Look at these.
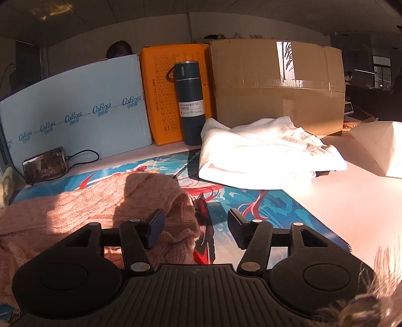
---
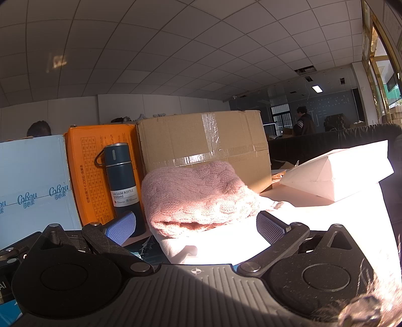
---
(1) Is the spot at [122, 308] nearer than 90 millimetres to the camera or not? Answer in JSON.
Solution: {"answer": true}
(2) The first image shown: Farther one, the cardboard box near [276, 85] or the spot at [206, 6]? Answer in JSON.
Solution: {"answer": "spot at [206, 6]"}
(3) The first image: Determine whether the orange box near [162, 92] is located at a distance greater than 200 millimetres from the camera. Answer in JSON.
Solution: {"answer": true}
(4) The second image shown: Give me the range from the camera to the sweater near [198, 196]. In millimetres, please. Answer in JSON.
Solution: {"answer_mm": 277}
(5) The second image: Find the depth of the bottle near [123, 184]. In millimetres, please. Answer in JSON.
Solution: {"answer_mm": 399}
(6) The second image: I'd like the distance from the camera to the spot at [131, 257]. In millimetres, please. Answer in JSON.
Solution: {"answer_mm": 65}
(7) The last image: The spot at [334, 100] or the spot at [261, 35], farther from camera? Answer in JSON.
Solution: {"answer": "spot at [334, 100]"}
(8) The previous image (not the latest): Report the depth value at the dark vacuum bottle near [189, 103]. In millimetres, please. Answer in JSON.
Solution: {"answer_mm": 450}
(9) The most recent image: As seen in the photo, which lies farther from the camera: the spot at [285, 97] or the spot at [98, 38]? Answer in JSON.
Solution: {"answer": "spot at [285, 97]"}
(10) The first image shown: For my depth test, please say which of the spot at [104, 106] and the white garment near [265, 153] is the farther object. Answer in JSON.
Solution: {"answer": "spot at [104, 106]"}
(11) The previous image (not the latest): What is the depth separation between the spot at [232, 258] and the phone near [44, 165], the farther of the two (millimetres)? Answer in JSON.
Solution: {"answer_mm": 236}
